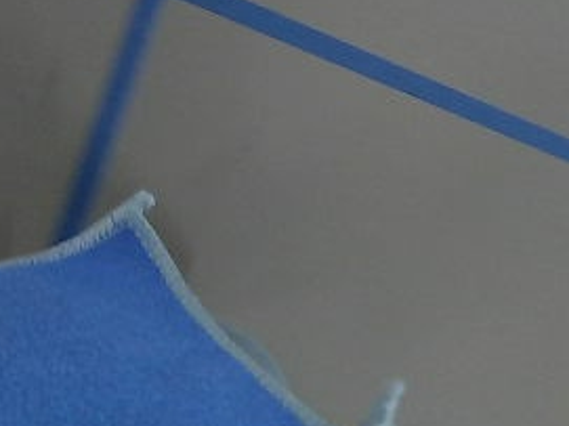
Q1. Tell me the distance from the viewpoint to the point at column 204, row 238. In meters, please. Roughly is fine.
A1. 0.40 m

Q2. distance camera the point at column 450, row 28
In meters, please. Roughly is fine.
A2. 0.42 m

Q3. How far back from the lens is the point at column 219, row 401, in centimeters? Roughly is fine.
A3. 27 cm

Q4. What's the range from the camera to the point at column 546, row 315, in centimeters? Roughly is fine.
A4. 46 cm

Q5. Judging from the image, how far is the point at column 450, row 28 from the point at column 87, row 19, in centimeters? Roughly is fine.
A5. 16 cm

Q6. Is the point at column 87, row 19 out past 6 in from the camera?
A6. yes

